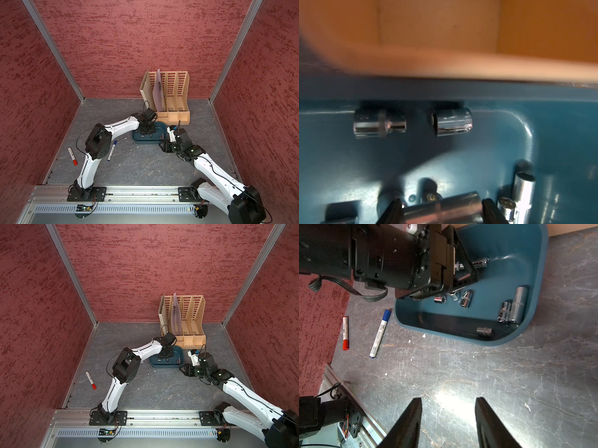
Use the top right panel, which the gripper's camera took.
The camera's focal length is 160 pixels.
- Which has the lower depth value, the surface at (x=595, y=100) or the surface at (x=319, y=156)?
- the surface at (x=595, y=100)
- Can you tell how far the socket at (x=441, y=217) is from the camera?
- 8.4 cm
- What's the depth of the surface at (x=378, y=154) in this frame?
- 10.7 cm
